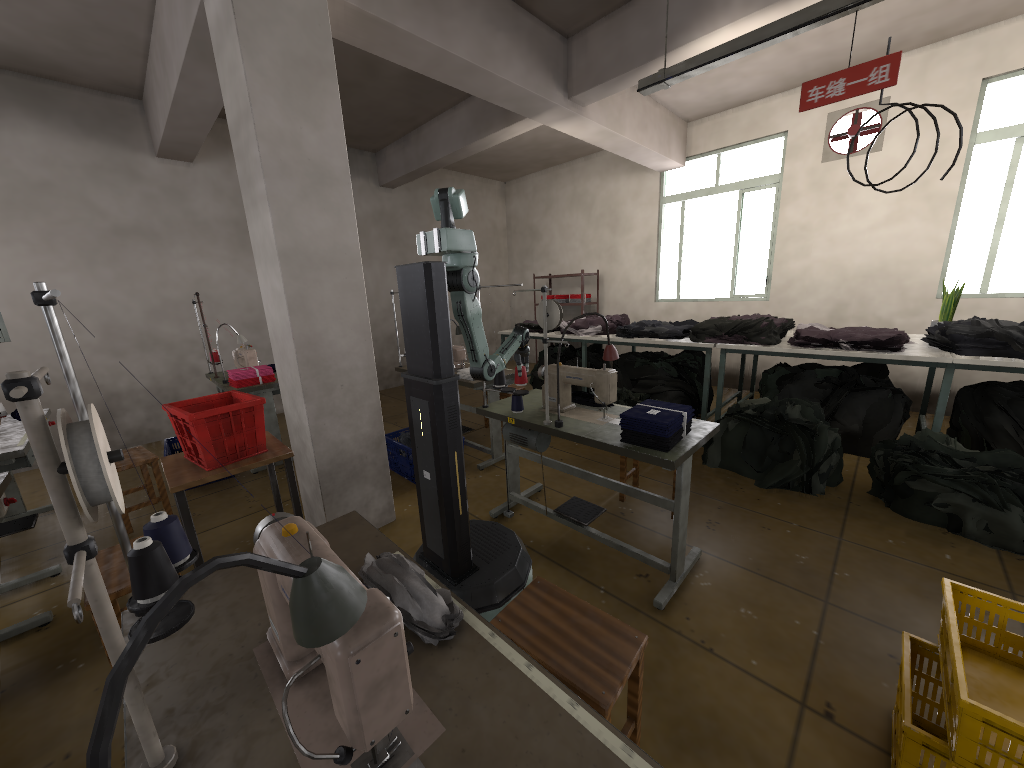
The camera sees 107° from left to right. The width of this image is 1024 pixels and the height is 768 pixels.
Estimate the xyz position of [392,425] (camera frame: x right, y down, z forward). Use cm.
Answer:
(-137.2, 47.7, 439.6)

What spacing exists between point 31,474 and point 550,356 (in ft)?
17.501

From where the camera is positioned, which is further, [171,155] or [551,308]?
[171,155]

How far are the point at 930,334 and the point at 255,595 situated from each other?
13.388 feet

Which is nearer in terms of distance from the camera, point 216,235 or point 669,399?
point 669,399

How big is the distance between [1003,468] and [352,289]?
3.655m

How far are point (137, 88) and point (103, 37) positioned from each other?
830mm

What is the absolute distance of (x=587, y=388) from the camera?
4.894 metres

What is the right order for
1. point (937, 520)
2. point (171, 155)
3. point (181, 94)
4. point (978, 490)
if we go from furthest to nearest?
point (171, 155)
point (181, 94)
point (937, 520)
point (978, 490)

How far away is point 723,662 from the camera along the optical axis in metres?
1.491

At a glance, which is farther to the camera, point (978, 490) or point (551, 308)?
point (978, 490)

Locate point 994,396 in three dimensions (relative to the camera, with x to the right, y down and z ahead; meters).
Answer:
(3.262, 0.085, 2.588)

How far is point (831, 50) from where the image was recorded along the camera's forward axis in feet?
11.557

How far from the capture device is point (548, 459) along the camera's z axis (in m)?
2.252

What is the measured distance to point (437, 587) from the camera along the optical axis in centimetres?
91.9

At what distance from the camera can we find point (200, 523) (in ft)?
8.555

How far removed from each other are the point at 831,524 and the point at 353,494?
9.398 ft

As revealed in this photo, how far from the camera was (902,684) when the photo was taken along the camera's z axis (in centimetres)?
109.2

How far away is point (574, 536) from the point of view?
90.03 inches

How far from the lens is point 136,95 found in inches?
146.62

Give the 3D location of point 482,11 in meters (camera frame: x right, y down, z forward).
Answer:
(-0.198, -2.497, 2.566)

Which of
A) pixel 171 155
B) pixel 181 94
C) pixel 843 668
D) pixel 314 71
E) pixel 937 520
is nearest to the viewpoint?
pixel 843 668

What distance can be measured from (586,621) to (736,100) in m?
5.669
